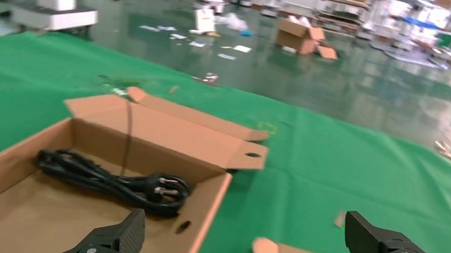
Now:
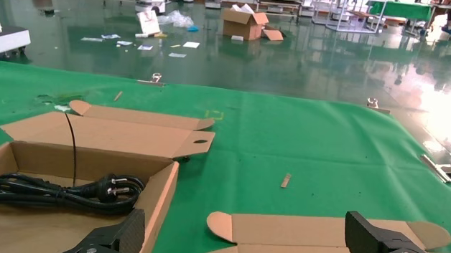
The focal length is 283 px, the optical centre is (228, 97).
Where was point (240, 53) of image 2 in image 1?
[289, 65]
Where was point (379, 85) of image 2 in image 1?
[435, 125]
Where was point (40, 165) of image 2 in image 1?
[93, 147]
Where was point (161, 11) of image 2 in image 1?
[218, 11]
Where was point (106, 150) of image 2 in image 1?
[160, 146]
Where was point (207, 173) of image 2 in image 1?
[255, 190]
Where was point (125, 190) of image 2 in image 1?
[173, 192]
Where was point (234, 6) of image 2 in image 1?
[291, 17]
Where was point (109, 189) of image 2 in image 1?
[157, 188]
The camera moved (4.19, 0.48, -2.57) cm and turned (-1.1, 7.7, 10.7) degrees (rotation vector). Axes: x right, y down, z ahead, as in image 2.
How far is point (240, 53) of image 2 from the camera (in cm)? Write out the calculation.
Same point in image 1: (289, 65)
Lens distortion: small
Without the rotation = (289, 65) rotated by (1.1, -7.7, -10.7) degrees = (243, 53)
Shift in x = 243 - 240 = 3 px, too small to triangulate
Estimated depth: about 372.7 cm
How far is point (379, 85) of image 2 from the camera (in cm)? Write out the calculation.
Same point in image 1: (435, 125)
Lens distortion: small
Without the rotation = (435, 125) rotated by (1.1, -7.7, -10.7) degrees = (383, 85)
Shift in x = 383 - 379 = 4 px, too small to triangulate
Estimated depth: about 320.1 cm
